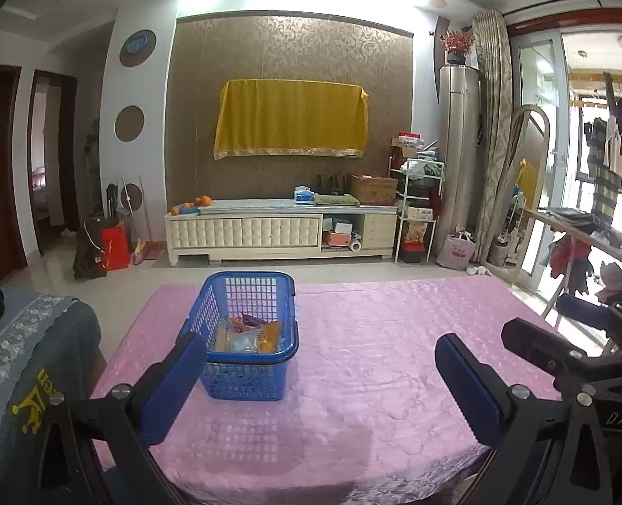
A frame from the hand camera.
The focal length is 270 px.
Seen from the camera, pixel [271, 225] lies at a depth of 71.3 inches.
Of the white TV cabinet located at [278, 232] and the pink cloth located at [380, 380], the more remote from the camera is the white TV cabinet.
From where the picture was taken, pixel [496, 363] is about 17.5 inches away.
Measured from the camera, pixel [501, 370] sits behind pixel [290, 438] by 3.9 inches.
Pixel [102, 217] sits 68.5 inches from the camera.
